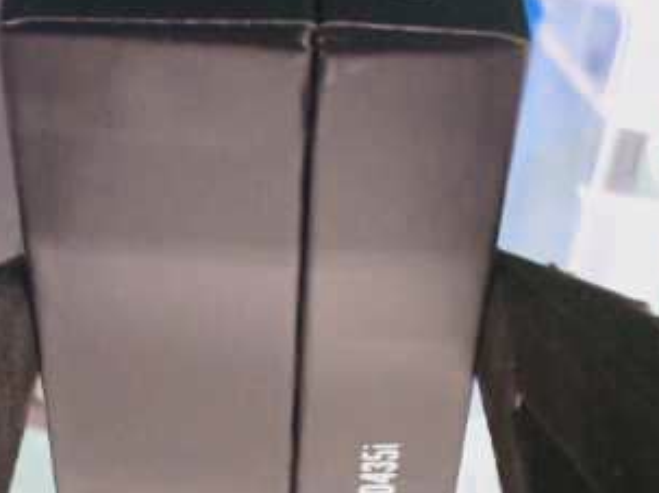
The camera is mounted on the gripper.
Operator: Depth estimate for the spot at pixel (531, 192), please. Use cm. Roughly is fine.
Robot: 41
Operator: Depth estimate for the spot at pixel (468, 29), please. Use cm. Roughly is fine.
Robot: 12
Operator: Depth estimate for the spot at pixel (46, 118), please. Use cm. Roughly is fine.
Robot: 13
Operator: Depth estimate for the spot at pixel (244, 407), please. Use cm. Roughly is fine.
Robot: 15
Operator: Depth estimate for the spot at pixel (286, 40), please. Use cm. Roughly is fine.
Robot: 12
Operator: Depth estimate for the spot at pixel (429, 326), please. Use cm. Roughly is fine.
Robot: 14
